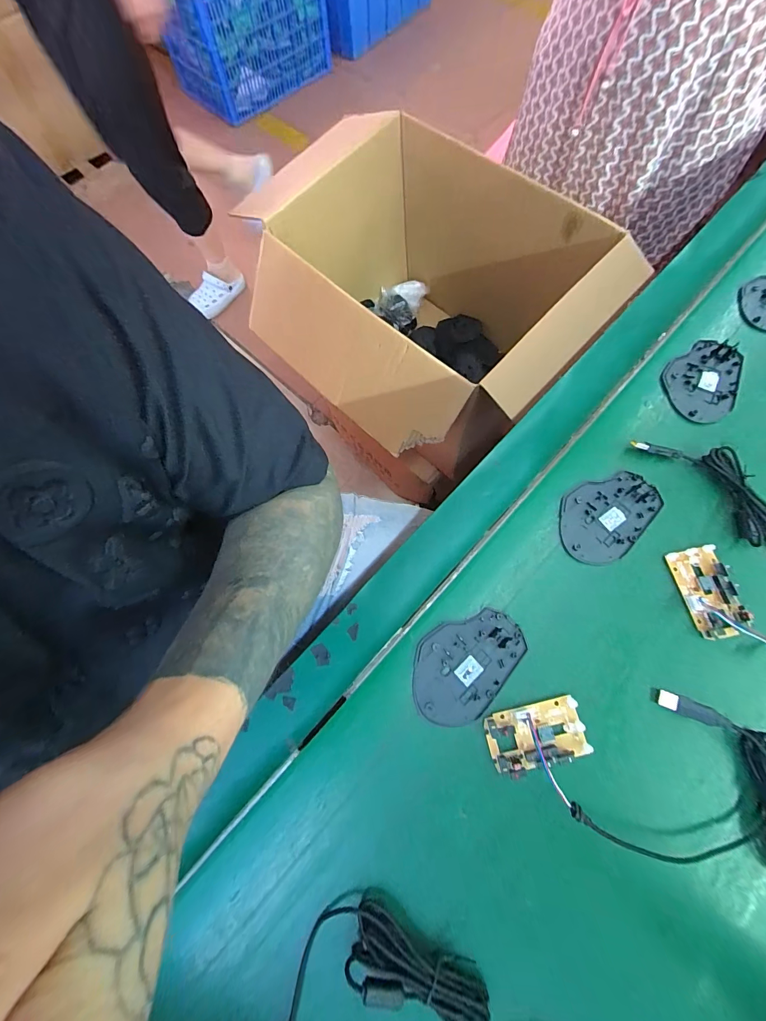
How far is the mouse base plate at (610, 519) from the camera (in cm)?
36.3
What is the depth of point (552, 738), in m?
0.288
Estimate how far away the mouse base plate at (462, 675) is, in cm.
32.4
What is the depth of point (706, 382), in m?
0.405
